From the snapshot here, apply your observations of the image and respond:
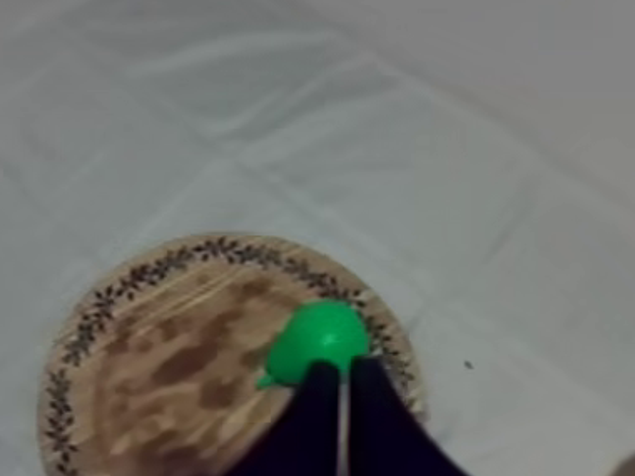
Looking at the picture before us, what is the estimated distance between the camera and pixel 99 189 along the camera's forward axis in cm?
59.1

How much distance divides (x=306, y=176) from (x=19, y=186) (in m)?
0.284

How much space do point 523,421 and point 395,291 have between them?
0.511 feet

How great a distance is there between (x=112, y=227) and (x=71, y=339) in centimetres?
11.4

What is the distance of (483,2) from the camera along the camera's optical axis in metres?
0.605

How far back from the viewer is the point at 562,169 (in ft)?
2.071

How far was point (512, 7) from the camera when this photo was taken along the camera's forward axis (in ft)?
1.930

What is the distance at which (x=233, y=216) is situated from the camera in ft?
1.910

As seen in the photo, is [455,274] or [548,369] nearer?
[548,369]

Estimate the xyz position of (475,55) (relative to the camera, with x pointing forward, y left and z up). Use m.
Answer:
(0.645, -0.163, 0.190)

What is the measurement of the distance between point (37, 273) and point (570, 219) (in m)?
0.503

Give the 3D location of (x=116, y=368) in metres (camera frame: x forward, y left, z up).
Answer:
(0.501, 0.163, -0.105)

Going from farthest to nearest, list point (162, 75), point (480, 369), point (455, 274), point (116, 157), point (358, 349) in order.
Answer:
point (162, 75) > point (116, 157) > point (455, 274) > point (480, 369) > point (358, 349)

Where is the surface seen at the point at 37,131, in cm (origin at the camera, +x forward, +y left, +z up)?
(62.3, 29.1, 10.9)

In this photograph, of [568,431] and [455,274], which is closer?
[568,431]

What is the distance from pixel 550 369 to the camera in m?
0.521

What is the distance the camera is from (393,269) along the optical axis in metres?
0.564

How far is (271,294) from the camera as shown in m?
0.540

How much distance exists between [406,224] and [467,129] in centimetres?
13.7

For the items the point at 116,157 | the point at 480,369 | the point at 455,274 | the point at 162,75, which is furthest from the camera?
the point at 162,75

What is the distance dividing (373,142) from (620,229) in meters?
0.263

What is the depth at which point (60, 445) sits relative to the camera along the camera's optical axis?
46.4 centimetres
